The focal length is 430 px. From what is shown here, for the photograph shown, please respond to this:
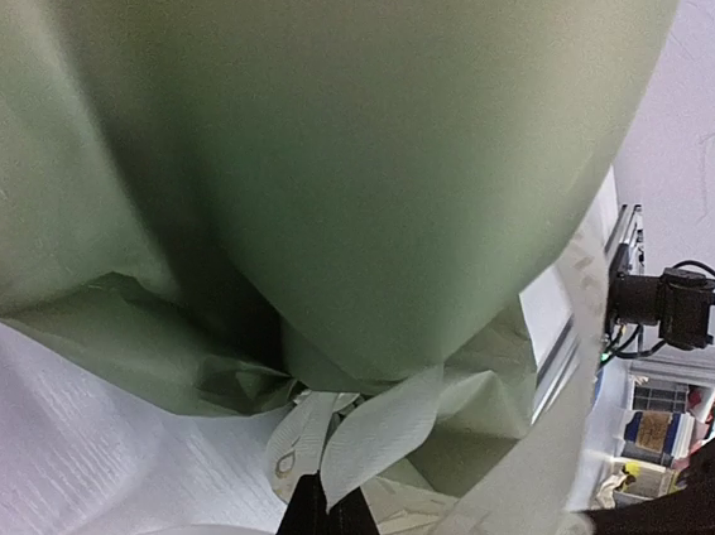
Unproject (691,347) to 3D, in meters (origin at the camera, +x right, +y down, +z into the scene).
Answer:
(0.387, 0.091, 0.389)

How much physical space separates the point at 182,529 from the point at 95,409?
0.193ft

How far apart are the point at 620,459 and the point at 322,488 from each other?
0.867 m

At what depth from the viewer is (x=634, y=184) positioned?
0.563 meters

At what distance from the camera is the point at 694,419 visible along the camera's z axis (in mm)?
600

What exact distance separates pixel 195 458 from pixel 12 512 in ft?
0.228

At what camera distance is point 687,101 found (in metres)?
0.449

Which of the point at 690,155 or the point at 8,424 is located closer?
the point at 8,424

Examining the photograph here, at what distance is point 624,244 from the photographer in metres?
0.547

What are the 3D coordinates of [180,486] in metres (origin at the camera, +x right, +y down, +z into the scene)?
(-0.063, 0.079, 0.132)

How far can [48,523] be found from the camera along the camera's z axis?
0.097 meters

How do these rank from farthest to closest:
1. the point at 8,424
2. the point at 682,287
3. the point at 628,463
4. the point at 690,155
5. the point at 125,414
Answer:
1. the point at 628,463
2. the point at 690,155
3. the point at 682,287
4. the point at 125,414
5. the point at 8,424

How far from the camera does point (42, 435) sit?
0.326ft

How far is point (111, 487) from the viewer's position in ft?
0.376

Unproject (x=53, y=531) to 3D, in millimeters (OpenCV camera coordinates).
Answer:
(-99, 88, 98)

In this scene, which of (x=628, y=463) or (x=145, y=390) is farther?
(x=628, y=463)

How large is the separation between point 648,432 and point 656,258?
325mm

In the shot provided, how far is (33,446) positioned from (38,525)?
0.030 m

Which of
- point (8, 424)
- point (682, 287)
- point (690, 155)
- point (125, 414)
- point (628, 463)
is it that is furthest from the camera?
point (628, 463)

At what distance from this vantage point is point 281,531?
0.218 feet

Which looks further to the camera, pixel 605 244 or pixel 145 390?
pixel 605 244

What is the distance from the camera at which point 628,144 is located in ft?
1.760

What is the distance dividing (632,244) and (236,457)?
0.667m
